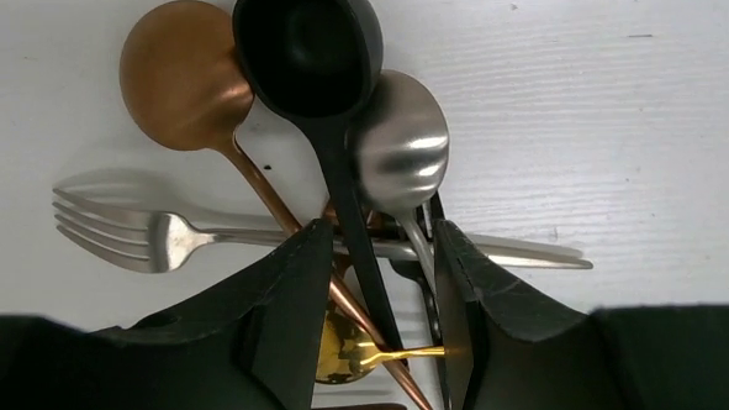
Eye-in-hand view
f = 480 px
With y measured upward from the image's bottom edge, is the y of the silver fork at pixel x=141, y=241 less than the y of the copper spoon at pixel x=188, y=95? yes
Would the silver fork at pixel x=141, y=241 have a bigger row number than the copper spoon at pixel x=188, y=95 in an image array where row 0 is the top? yes
Which side of the black spoon at pixel x=305, y=27, left or right from the camera's view, can a gripper come in from sideways with no risk of bumping the silver fork at pixel x=141, y=241? right
After exchanging the two side halves of this picture, would the left half contain the copper spoon at pixel x=188, y=95? no
In Hebrew reading order, which of the silver spoon at pixel x=399, y=138 or the copper spoon at pixel x=188, y=95 would be read first? the silver spoon
If the arm picks up the silver fork at pixel x=141, y=241 and sets it down on the silver spoon at pixel x=399, y=138, is its sideways motion in the image rightward? yes
